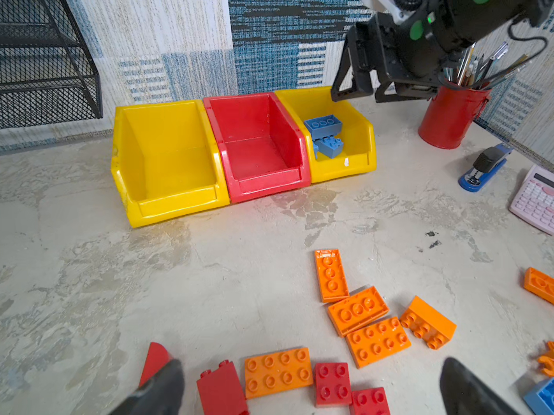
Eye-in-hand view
(1) For alignment with the gripper, which side of the frame should the orange brick seen at (363, 308) be shifted toward?
Solution: left
(2) To put the orange lego seen at (277, 372) where the orange brick seen at (363, 308) is, should it go right or left in the photo?
Solution: right
(3) Say the robot moves its gripper 20 cm forward in the direction it's pointing. Would the fingertips end up past where they'd be level with the orange lego seen at (277, 372)? Answer yes or no.
Solution: yes
(4) If the robot picked up the orange lego seen at (277, 372) and carried it over to the orange brick seen at (363, 308), would it move up or down in the image?
Solution: up
